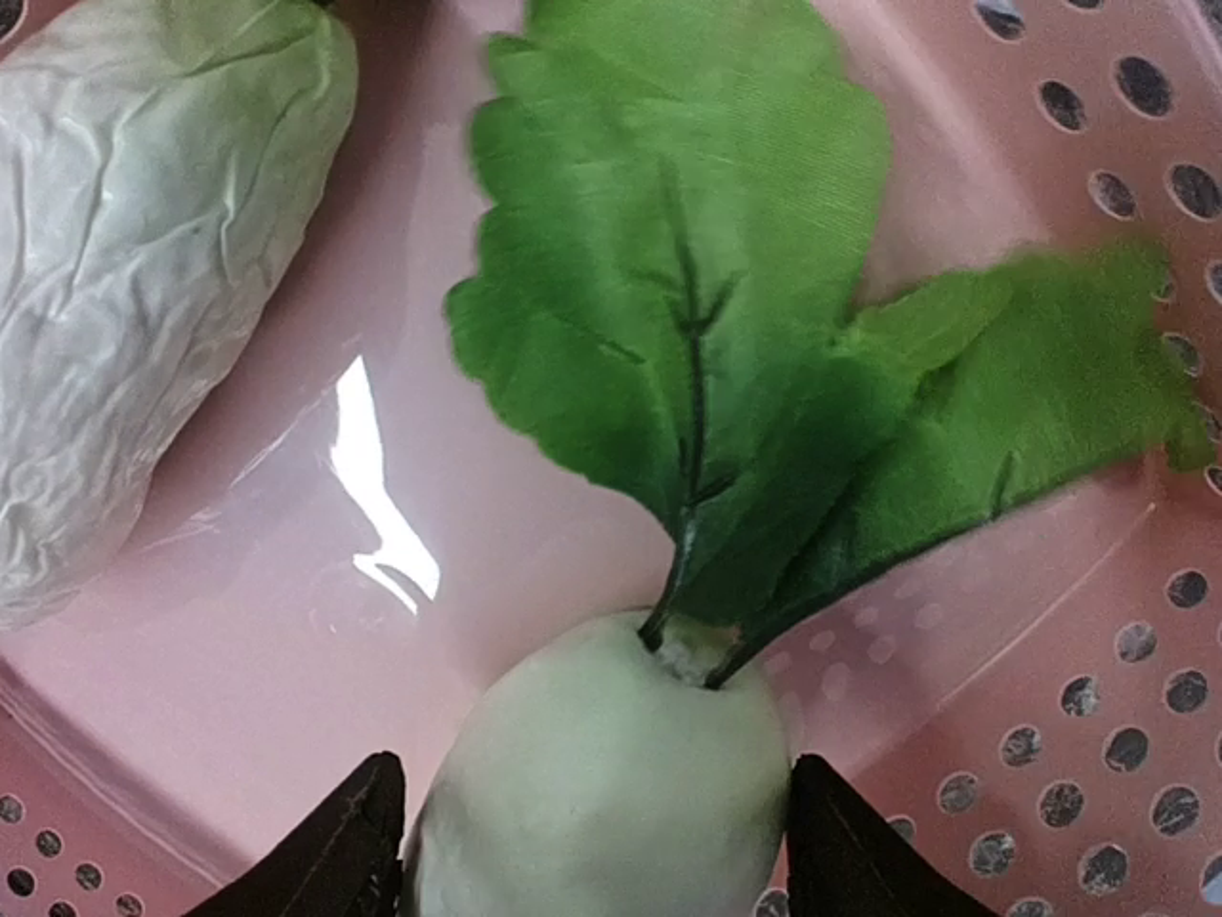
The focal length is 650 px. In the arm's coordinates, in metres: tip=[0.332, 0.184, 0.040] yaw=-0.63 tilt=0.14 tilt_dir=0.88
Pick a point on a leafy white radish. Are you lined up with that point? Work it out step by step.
Leafy white radish: at (600, 788)
Spot straight below the gripper: (595, 711)
Offset right in the image ~ 0.001 m
Offset up in the image ~ 0.017 m (as if seen from straight overhead; perspective puts the point's pixel below the landing spot)
Image right, in the arm's axes = (cos(yaw), sin(yaw)) = (cos(-0.63), sin(-0.63)) = (0.808, -0.589)
Image up, in the arm's axes = (-sin(yaw), cos(yaw)) = (0.589, 0.808)
Move = offset right * image right + offset up * image up = 0.001 * (0.808, -0.589) + 0.017 * (0.589, 0.808) = (0.011, 0.013) m
New position = tip + move = (0.332, 0.184) + (0.011, 0.013) = (0.343, 0.197) m
Distance to move = sqrt(0.011**2 + 0.013**2) = 0.017 m
Lined up (within 0.02 m)? 0.017 < 0.02, so yes
